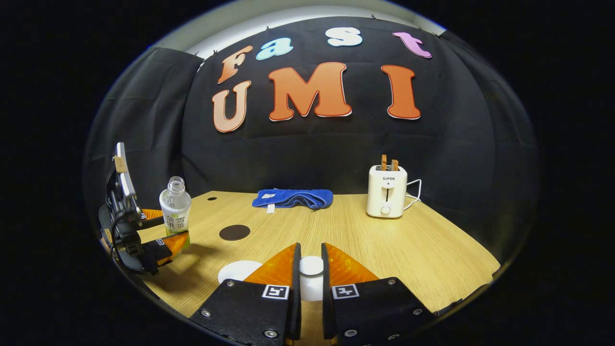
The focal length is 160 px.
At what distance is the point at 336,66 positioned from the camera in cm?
48.7

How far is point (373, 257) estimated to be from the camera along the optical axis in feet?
0.83

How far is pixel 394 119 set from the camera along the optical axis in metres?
0.49

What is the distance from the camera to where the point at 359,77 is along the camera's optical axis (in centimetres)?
47.6

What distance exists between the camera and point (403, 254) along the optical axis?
23.1 centimetres

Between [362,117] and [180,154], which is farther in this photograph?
[180,154]

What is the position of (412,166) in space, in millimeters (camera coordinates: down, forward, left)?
(-48, 526, -430)

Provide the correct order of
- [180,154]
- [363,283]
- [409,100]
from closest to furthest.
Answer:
1. [363,283]
2. [409,100]
3. [180,154]

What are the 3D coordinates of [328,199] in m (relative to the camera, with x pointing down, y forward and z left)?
(0.100, 0.592, -0.078)

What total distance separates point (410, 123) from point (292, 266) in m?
0.64

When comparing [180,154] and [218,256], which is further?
[180,154]

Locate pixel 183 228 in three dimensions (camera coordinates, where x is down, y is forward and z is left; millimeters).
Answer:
(108, 193, 230)

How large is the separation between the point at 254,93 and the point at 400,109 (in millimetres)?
674

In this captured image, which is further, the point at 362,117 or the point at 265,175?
the point at 265,175

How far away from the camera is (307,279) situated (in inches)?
3.59

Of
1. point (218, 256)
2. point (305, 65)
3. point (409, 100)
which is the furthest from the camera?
point (305, 65)

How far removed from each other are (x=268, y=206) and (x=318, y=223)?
24.4 cm

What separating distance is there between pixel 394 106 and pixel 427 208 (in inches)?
17.79

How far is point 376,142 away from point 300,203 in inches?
16.59

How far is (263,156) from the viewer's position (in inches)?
27.56

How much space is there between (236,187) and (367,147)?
70.8 cm

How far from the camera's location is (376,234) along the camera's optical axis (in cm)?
33.7

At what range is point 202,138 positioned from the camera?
2.426ft
